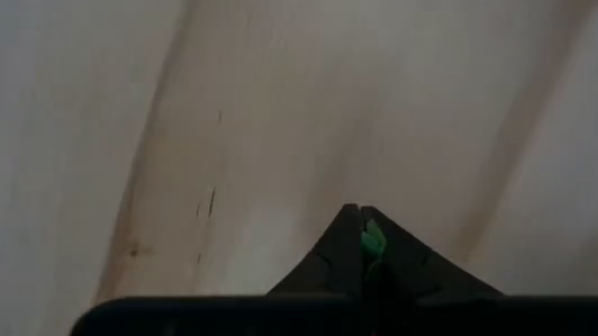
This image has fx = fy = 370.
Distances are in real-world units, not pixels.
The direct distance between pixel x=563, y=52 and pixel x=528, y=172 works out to 4.8 centimeters.
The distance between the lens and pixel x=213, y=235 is 14.6 centimeters.
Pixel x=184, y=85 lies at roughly 13.4 centimeters from the camera.
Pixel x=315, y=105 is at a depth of 13.5 centimeters.
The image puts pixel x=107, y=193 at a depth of 14.2 centimeters.
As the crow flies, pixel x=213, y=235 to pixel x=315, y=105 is 6.5 centimeters.
